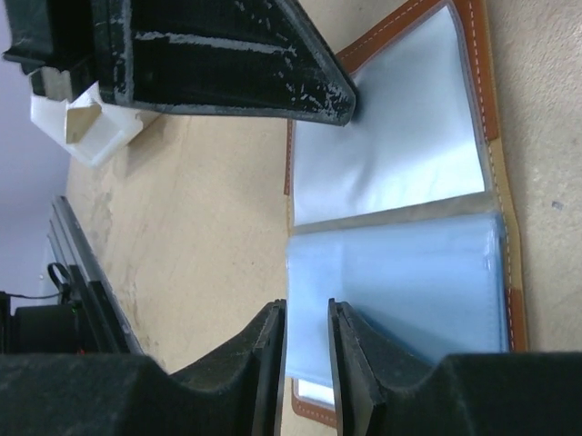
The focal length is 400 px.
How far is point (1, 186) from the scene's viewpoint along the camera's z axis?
61.7 centimetres

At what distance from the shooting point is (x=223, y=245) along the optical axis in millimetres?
246

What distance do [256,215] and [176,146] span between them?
124 mm

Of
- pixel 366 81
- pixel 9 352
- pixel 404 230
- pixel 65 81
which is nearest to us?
pixel 65 81

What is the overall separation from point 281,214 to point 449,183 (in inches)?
3.77

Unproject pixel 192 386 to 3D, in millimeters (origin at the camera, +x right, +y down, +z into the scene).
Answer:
(-10, 18, 42)

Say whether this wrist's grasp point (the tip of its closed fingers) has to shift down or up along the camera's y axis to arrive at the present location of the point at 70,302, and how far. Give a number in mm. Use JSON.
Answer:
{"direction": "down", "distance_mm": 69}

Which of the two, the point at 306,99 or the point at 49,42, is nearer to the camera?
the point at 49,42

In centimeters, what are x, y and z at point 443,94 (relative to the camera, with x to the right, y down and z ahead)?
(5.1, -4.2, 13.0)

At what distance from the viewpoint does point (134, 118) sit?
0.993ft

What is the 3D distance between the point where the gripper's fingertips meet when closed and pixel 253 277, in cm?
7.7

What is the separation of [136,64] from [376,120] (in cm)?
8.6

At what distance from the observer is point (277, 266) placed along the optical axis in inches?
7.98

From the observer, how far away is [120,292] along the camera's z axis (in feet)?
1.302

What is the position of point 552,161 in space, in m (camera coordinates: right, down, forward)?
(0.074, -0.016, 0.107)

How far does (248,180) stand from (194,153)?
0.076 metres

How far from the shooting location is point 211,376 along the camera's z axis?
2.74 inches

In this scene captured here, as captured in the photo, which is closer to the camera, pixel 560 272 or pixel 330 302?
pixel 560 272

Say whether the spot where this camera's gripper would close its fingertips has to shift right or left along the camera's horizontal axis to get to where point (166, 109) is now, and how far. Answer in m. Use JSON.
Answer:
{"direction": "left", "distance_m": 0.047}

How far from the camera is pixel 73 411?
32mm

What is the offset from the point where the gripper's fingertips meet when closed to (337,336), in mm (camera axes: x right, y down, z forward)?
(8, 9, -24)

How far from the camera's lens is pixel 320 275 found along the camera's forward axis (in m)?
0.166

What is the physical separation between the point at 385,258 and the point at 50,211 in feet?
2.250

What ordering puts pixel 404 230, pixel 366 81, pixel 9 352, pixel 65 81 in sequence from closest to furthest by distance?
pixel 65 81 < pixel 404 230 < pixel 366 81 < pixel 9 352

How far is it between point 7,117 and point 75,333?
350mm

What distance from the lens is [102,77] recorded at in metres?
0.122

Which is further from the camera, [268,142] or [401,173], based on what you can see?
[268,142]
